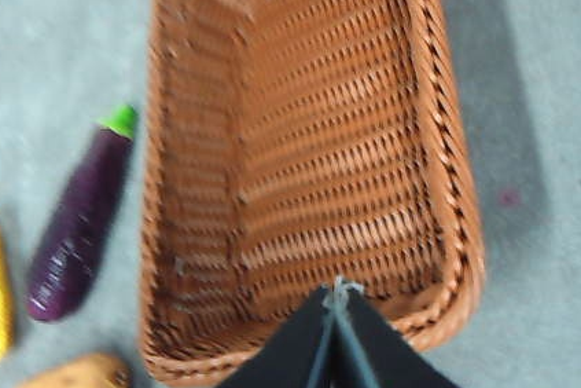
If the image is covered over from the top downward, is the purple eggplant hidden before the potato?
A) no B) yes
B) yes

Pulling a blind down over this picture from the top, which disappears first: the purple eggplant or the potato?
A) the purple eggplant B) the potato
A) the purple eggplant

Reading the photo right to left like a line of Arabic text, do you come to the purple eggplant before or after the photo's centre?
A) after B) before
A) after

